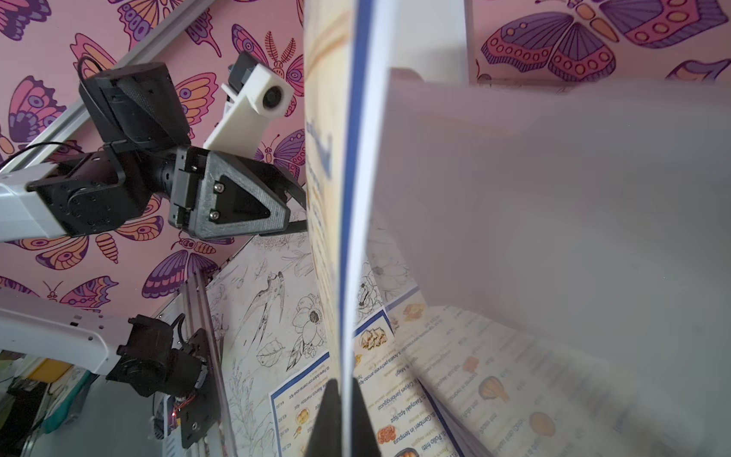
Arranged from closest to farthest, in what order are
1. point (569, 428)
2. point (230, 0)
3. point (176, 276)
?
1. point (569, 428)
2. point (230, 0)
3. point (176, 276)

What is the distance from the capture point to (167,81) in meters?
0.24

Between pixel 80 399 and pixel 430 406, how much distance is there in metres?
0.85

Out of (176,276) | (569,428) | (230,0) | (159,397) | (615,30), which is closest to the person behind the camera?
(569,428)

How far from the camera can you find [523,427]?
0.27 metres

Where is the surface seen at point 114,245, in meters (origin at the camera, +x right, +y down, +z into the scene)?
(-0.577, 0.036, 0.613)

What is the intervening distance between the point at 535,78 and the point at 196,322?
81.1 cm

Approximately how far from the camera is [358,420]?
7.4cm

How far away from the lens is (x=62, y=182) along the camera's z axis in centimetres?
23.1

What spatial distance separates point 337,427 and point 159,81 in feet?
0.95

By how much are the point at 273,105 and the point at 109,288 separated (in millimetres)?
699

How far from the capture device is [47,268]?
561mm

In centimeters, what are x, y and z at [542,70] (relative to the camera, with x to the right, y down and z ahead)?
(30.3, -25.5, 53.5)

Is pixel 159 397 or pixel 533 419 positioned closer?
pixel 533 419

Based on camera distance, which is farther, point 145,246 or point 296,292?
point 145,246

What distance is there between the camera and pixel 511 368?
30.2 cm

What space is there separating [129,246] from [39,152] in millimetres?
231

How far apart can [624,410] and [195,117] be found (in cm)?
78.2

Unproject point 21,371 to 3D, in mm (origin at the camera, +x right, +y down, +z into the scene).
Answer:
(-910, 354, 684)

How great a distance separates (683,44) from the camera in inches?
15.39

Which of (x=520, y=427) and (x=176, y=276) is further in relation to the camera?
(x=176, y=276)

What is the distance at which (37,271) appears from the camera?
0.55m

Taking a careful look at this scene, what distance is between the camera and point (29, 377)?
694mm
